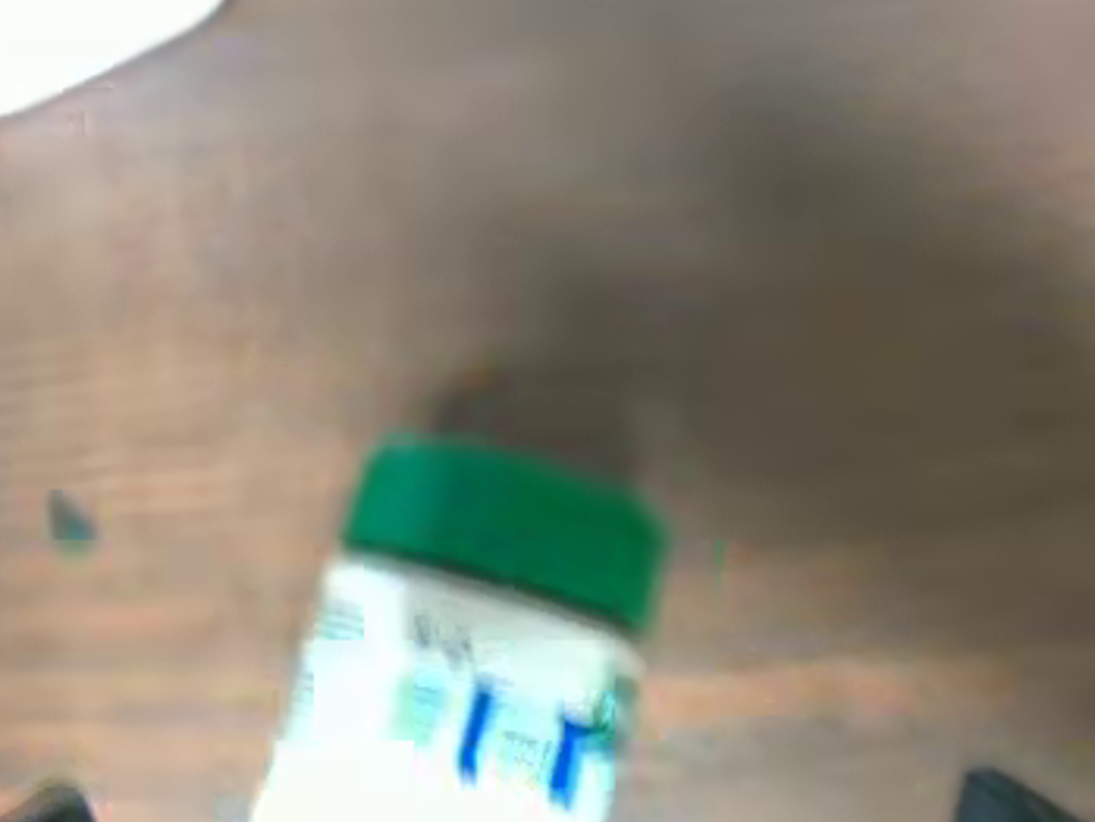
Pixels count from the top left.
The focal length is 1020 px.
the green lid overall length: 6.1 centimeters
the green lid physical width: 2.4 centimeters
the green lid z distance from camera: 19.0 centimeters
the jar @ (434, 798) distance from lens: 17.7 centimeters
